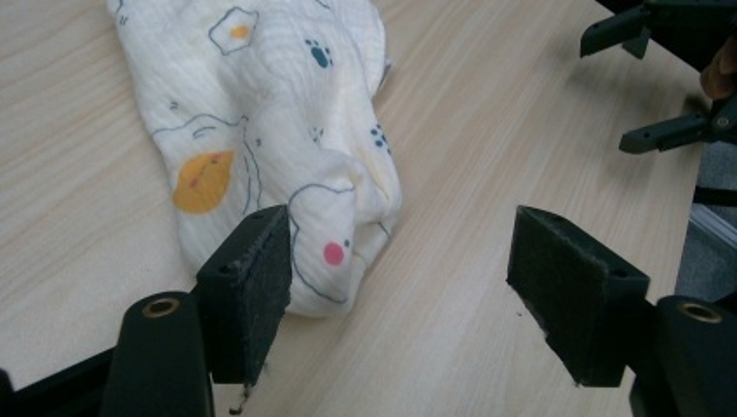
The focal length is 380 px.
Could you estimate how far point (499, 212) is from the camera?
22.3cm

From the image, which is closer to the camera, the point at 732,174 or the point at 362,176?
the point at 362,176

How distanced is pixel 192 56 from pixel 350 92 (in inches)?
3.06

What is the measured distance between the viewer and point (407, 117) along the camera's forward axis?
235 mm

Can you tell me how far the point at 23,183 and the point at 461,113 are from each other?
23.4cm

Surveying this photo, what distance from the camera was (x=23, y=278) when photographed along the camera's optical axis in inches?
5.86

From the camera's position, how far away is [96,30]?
202mm

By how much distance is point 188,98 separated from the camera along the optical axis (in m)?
0.178

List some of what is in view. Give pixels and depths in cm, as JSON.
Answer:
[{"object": "cloth", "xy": [270, 112], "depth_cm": 14.8}]

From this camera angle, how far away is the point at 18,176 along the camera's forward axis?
6.42 inches

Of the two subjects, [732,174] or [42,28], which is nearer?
[42,28]

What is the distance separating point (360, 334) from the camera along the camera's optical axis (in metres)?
0.173

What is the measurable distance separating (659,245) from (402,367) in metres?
0.198

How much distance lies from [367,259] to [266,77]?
0.300 ft

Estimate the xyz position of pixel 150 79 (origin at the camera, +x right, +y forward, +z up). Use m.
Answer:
(-0.104, 0.178, 0.062)

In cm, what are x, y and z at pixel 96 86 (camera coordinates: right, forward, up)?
(-13.8, 18.9, 6.2)

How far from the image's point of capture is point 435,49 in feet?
0.879

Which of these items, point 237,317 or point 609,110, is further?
point 609,110
